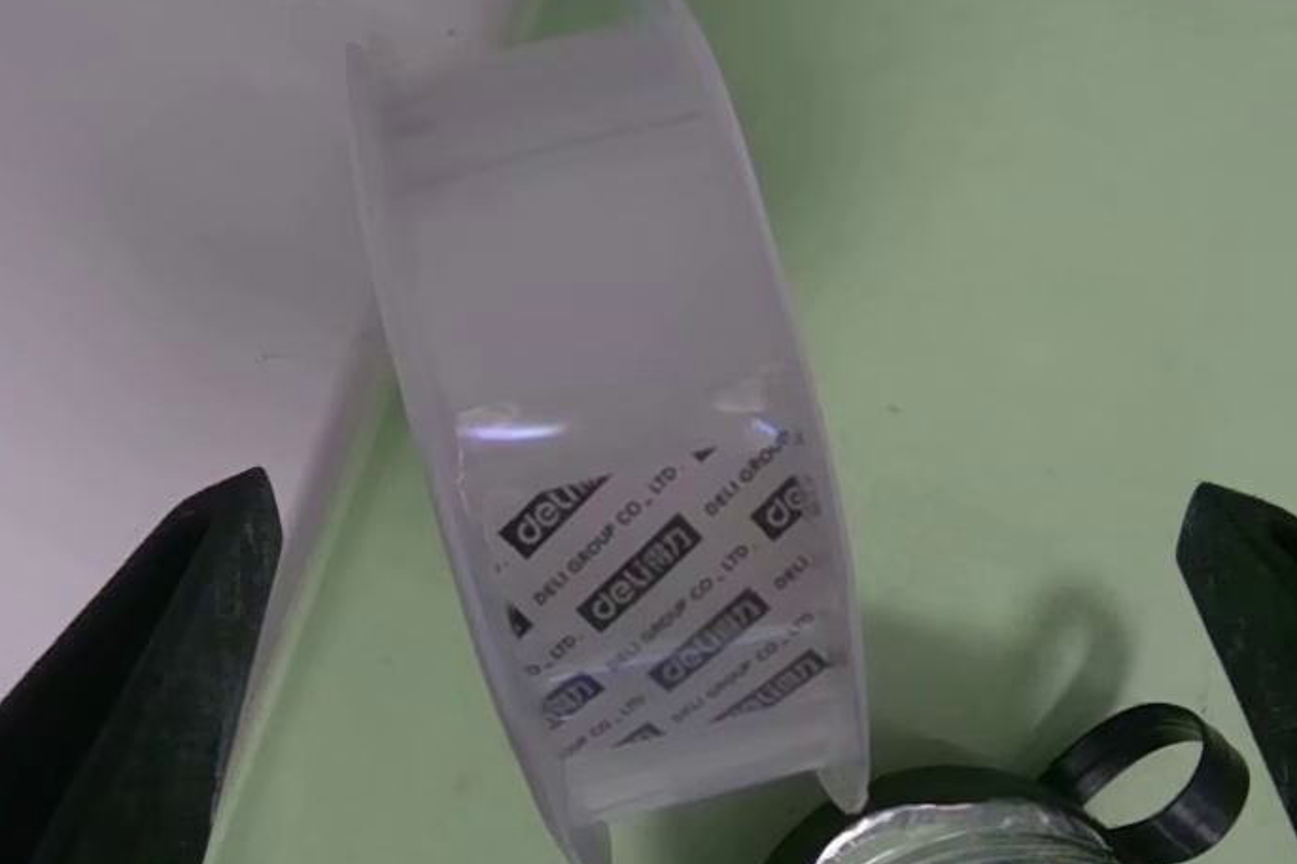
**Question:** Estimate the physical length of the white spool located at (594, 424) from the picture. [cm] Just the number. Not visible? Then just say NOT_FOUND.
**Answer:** 8.2

